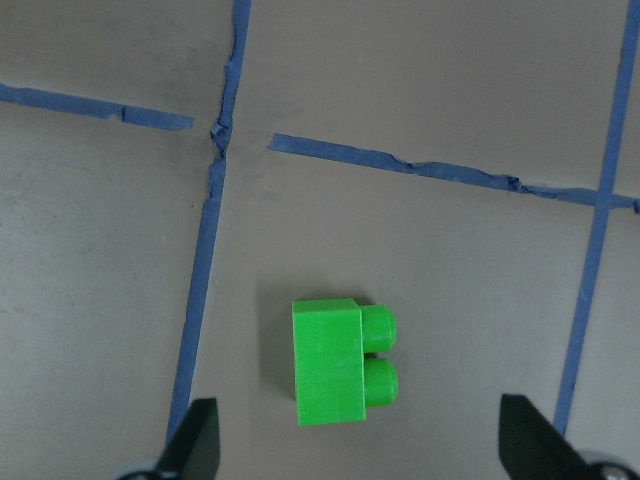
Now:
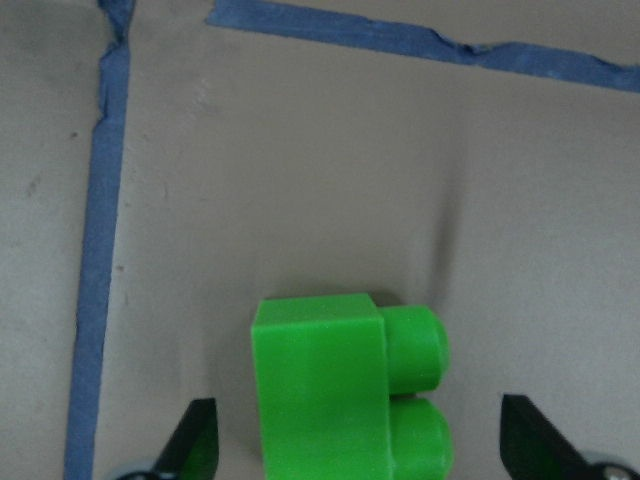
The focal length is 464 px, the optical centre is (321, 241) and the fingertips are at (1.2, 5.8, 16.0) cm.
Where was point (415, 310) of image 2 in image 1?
[378, 307]
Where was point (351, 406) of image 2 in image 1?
[343, 357]
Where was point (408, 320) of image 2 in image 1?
[375, 313]
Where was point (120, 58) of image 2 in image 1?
[221, 166]
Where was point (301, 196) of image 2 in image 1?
[316, 243]
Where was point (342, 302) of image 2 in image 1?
[338, 303]
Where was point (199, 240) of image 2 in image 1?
[259, 266]
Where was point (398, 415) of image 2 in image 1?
[368, 364]
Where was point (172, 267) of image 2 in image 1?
[243, 281]
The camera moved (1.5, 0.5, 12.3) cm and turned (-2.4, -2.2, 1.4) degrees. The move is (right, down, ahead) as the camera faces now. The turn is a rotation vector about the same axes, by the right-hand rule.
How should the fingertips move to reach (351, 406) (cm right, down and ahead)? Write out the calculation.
Same point in image 1: (343, 357)
Lens distortion: small
Corrected for the turn = (343, 357) rotated by (2.4, 2.2, -1.4) degrees = (363, 336)
Shift in y = 336 - 406 = -70 px
Pixels from centre = 336 - 241 = 95 px
Depth = (focal length × move down - pixels from centre × move ahead) / shift = (464 × 0.5 - 95 × 12.3) / (-70) = (232 - 1168.5) / (-70) = -936.5 / (-70) = 13.4 cm
Right of the camera = (x - centre x) × depth / focal length = (351 - 321) × 13.4 / 464 = 0.9 cm
Down from the camera = (y - centre y) × depth / focal length = (406 - 241) × 13.4 / 464 = 4.8 cm
From the fingertips = (right, down, depth) - fingertips = (0.9, 4.8, 13.4) - (1.2, 5.8, 16.0) = (-0.3, -1.0, -2.6) cm
Would closing now pinch that exact spot? maybe
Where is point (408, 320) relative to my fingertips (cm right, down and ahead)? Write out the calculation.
Same point in image 1: (375, 313)
Lens distortion: small
Corrected for the turn = (375, 313) rotated by (2.4, 2.2, -1.4) degrees = (394, 292)
Shift in y = 292 - 320 = -28 px
Pixels from centre = 292 - 241 = 51 px
Depth = (focal length × move down - pixels from centre × move ahead) / shift = (464 × 0.5 - 51 × 12.3) / (-28) = (232 - 627.3) / (-28) = -395.3 / (-28) = 14.1 cm
Right of the camera = (x - centre x) × depth / focal length = (408 - 321) × 14.1 / 464 = 2.6 cm
Down from the camera = (y - centre y) × depth / focal length = (320 - 241) × 14.1 / 464 = 2.4 cm
From the fingertips = (right, down, depth) - fingertips = (2.6, 2.4, 14.1) - (1.2, 5.8, 16.0) = (1.4, -3.4, -1.9) cm
Would closing now pinch that exact spot? no
